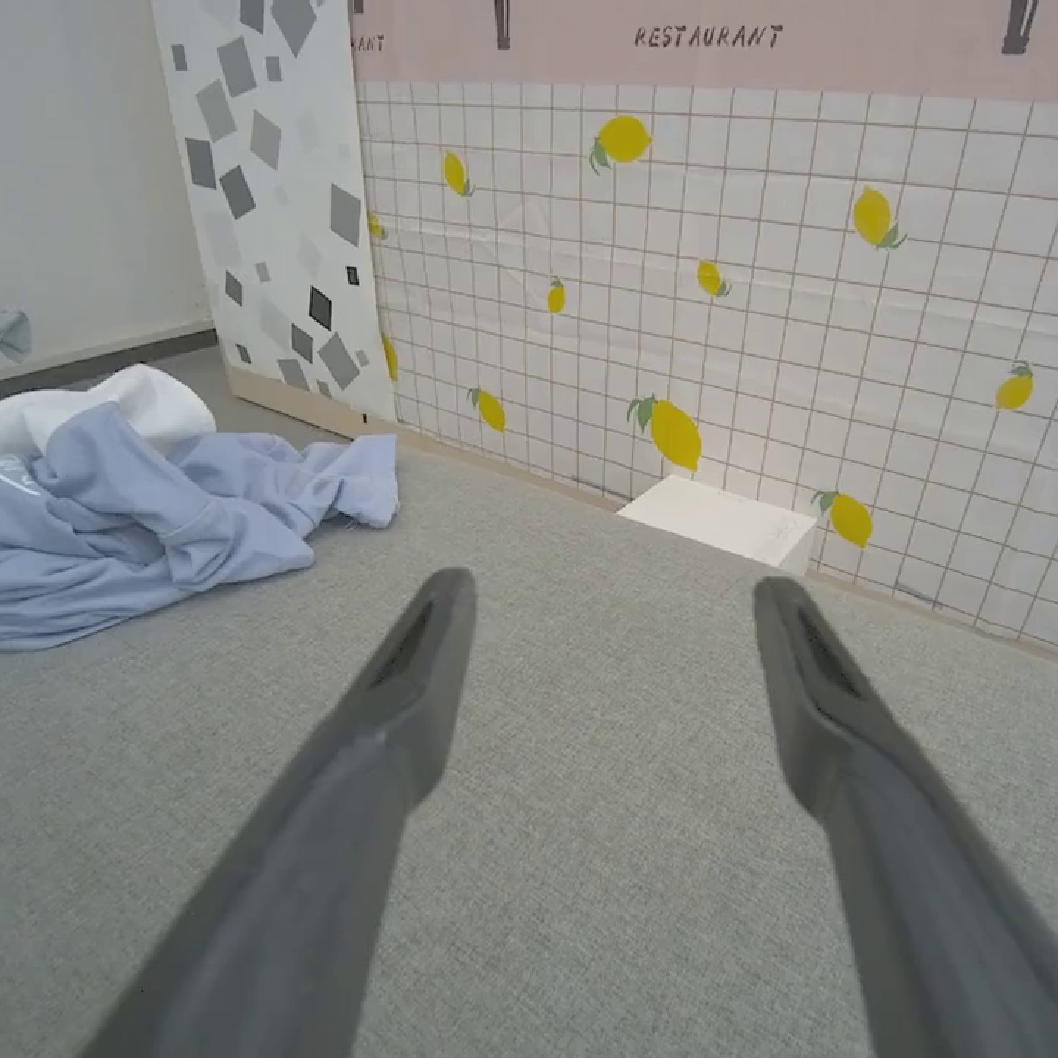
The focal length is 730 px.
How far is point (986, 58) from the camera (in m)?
0.655
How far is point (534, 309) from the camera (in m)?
1.068
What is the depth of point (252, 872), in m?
0.063
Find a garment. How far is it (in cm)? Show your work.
Position in the image: (106, 526)
Opposite edges: (110, 403), (172, 602)
Size in pixels = √((172 - 110)² + (602 - 403)²) = 208 px
Physical size ≈ 10.5 cm
Distance = focal length × physical size / size in pixels = 730 × 10.5 / 208 = 36.9 cm
